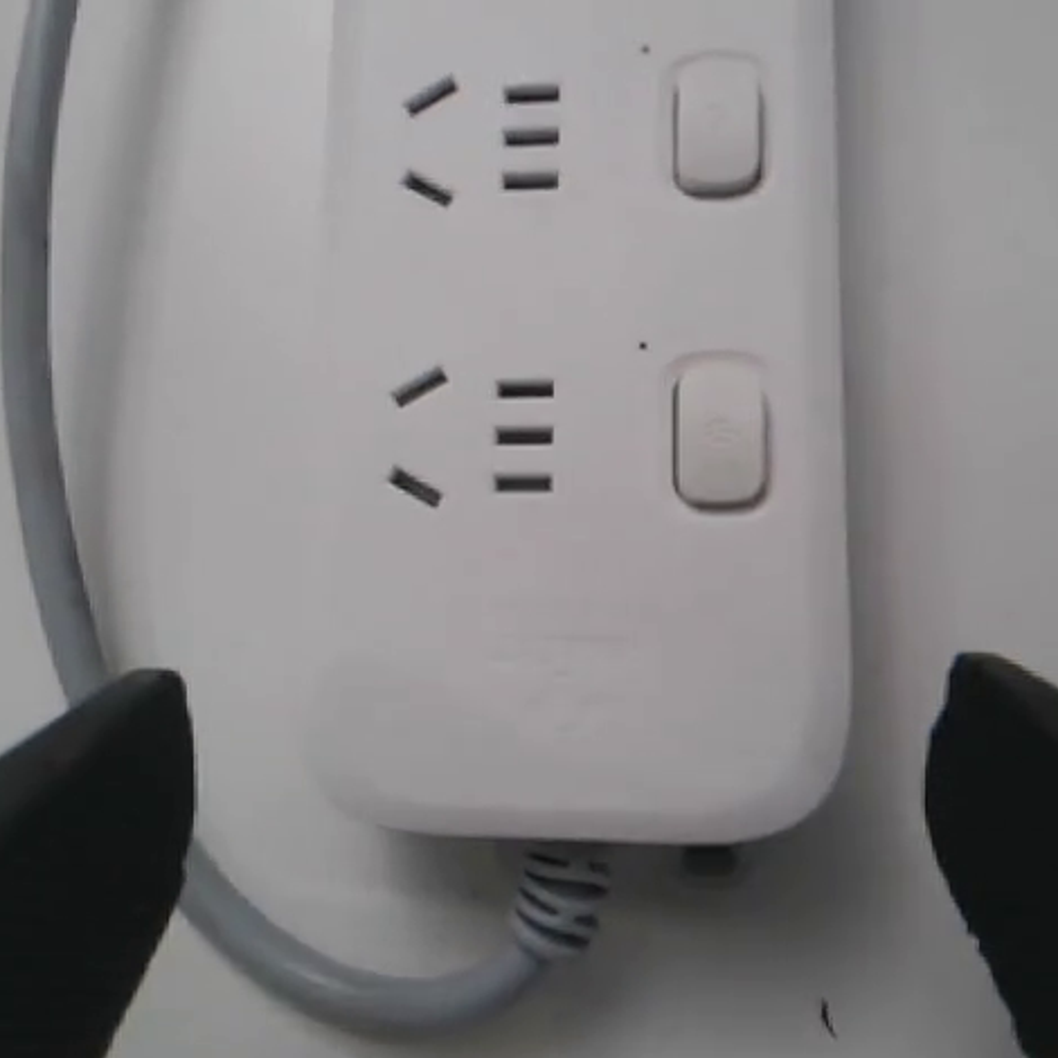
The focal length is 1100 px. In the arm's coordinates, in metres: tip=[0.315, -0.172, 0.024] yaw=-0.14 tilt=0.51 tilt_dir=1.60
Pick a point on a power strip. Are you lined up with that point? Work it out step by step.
Power strip: pixel (588, 678)
Where the gripper would land: (573, 773)
Offset right in the image: about 0.001 m
Offset up in the image: about 0.011 m
Image right, in the arm's axes = (cos(yaw), sin(yaw)) = (cos(-0.14), sin(-0.14)) = (0.990, -0.140)
Image up, in the arm's axes = (-sin(yaw), cos(yaw)) = (0.140, 0.990)
Move = offset right * image right + offset up * image up = 0.001 * (0.990, -0.140) + 0.011 * (0.140, 0.990) = (0.003, 0.011) m
New position = tip + move = (0.315, -0.172) + (0.003, 0.011) = (0.318, -0.161) m
Length of the move = sqrt(0.003^2 + 0.011^2) = 0.011 m
Lined up (within 0.02 m)? 0.011 < 0.02, so yes
